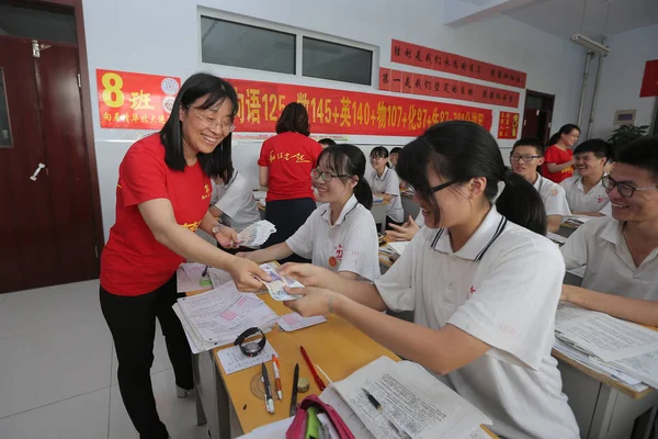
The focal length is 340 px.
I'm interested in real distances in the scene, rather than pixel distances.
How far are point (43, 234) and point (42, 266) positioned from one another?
0.97 feet

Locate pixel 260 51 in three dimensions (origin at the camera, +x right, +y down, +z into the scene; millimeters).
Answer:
(-760, -1867, 3814)

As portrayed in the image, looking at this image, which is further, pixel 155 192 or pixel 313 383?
pixel 155 192

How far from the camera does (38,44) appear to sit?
9.40ft

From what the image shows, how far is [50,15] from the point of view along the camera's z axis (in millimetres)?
2963

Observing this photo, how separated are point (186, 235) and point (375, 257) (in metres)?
0.80

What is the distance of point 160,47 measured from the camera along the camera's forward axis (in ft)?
10.4

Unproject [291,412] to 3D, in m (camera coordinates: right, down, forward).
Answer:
(-0.09, 0.43, 0.77)

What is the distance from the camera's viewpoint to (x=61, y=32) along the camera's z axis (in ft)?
9.89

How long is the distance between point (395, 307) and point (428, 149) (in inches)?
22.5

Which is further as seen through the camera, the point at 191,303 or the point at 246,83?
the point at 246,83

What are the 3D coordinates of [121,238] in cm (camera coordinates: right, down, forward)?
(-75, 7, 124)

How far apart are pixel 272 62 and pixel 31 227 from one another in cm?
287

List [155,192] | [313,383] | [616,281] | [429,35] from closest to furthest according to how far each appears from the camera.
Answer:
[313,383] → [155,192] → [616,281] → [429,35]

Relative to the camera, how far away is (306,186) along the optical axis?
277 centimetres

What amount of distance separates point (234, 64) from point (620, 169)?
3459 mm

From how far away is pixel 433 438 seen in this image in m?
0.67

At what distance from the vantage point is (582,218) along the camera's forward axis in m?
3.01

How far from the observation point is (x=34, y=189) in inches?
120

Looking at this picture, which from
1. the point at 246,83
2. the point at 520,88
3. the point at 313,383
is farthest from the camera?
the point at 520,88

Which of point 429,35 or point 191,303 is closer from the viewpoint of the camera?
point 191,303

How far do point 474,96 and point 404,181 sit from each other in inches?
221

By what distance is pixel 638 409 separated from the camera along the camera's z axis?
45.5 inches
